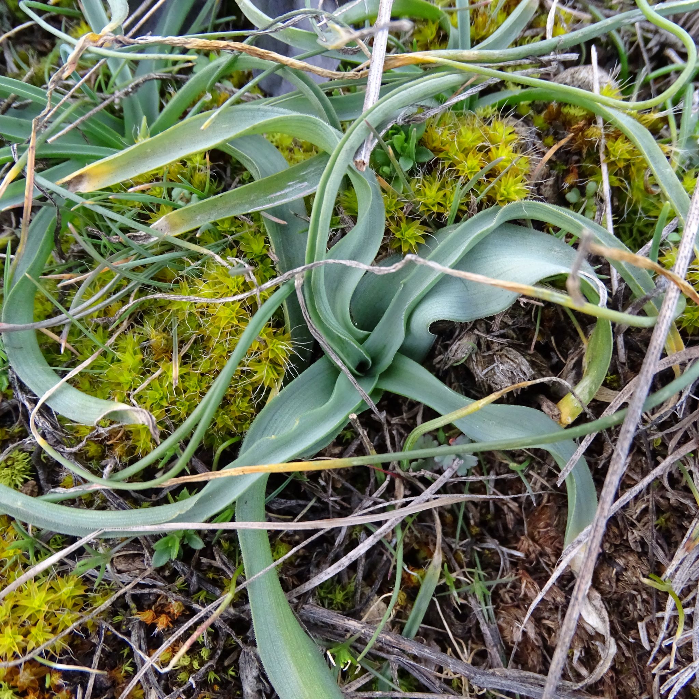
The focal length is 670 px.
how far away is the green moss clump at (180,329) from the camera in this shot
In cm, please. 15.7
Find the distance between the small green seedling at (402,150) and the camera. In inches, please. 6.0
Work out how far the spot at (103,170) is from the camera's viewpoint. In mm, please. 139
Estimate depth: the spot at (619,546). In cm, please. 15.6
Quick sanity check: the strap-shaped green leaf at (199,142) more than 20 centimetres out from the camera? No
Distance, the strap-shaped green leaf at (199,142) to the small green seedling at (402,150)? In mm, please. 46
